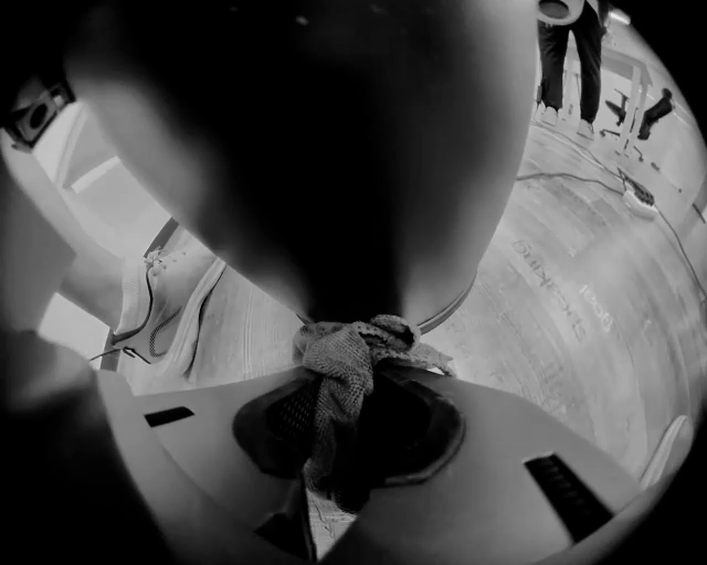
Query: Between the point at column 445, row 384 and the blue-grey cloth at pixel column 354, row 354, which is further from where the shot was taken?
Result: The blue-grey cloth at pixel column 354, row 354
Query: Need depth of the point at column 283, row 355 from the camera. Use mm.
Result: 154 millimeters
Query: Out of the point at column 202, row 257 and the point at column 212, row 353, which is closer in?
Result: The point at column 212, row 353
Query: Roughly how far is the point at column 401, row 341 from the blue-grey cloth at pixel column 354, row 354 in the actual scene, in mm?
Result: 31 millimeters
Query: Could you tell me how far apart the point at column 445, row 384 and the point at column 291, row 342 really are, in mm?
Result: 144 millimeters
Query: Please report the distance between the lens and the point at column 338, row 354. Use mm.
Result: 84 millimeters
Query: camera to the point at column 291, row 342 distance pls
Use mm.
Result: 159 millimeters
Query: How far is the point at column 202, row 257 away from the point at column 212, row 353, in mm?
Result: 167 millimeters
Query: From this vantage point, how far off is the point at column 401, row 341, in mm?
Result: 97 millimeters
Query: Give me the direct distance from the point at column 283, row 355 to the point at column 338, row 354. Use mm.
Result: 101 millimeters
